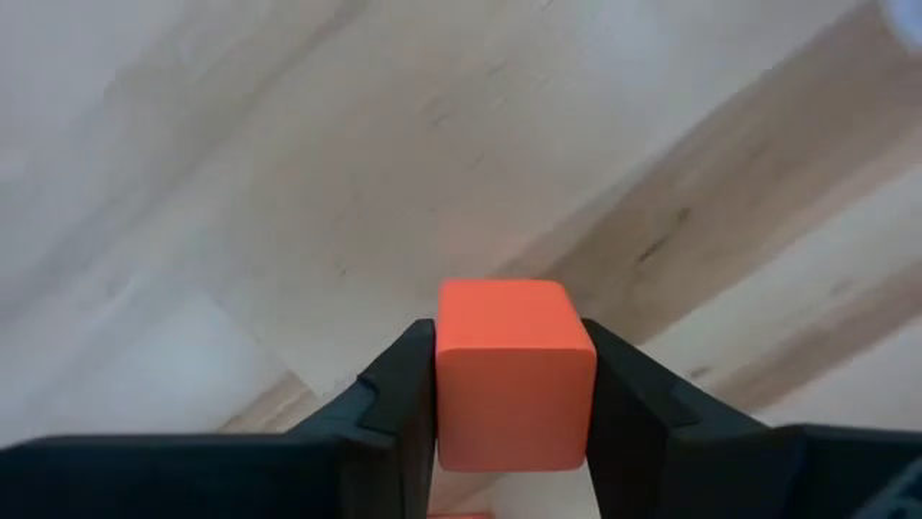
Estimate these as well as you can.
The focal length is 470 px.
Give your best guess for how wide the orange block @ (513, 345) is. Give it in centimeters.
About 2.9 centimeters across.
